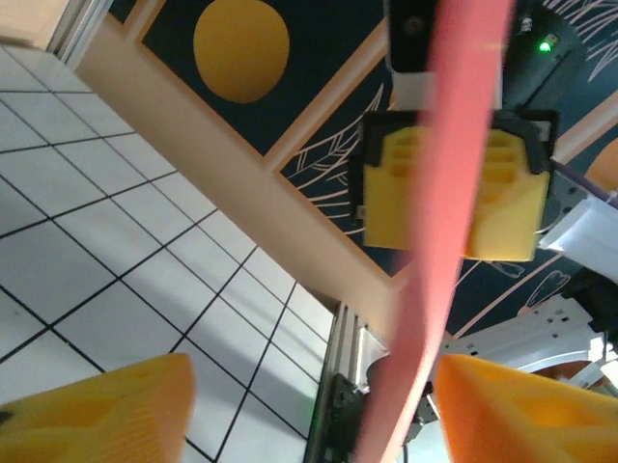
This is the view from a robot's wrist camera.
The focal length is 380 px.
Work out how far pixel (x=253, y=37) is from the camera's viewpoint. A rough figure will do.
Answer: The depth is 27 inches.
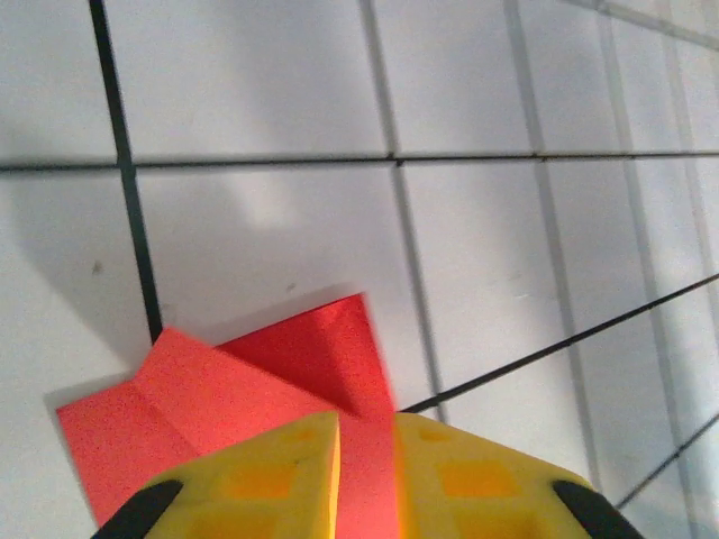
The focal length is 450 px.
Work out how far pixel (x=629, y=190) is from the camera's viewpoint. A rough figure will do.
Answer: The depth is 11 inches.
